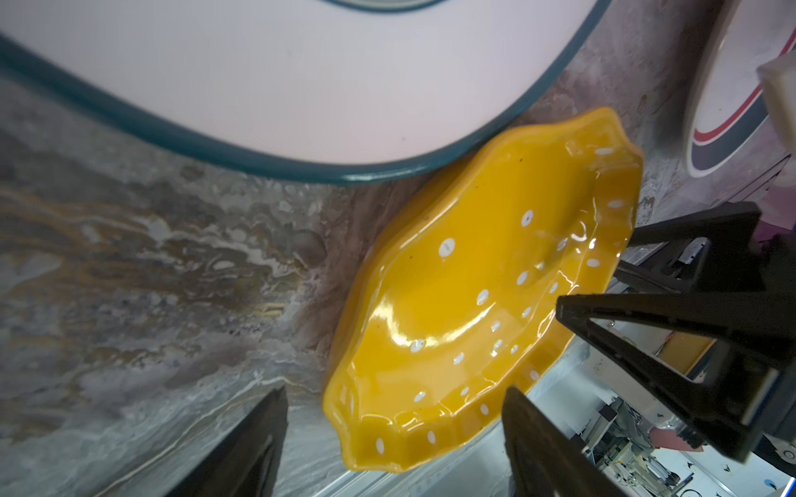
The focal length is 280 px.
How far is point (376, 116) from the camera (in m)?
0.07
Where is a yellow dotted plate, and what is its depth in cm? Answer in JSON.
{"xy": [512, 233], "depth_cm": 13.4}
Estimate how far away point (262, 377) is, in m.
0.11
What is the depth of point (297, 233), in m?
0.09
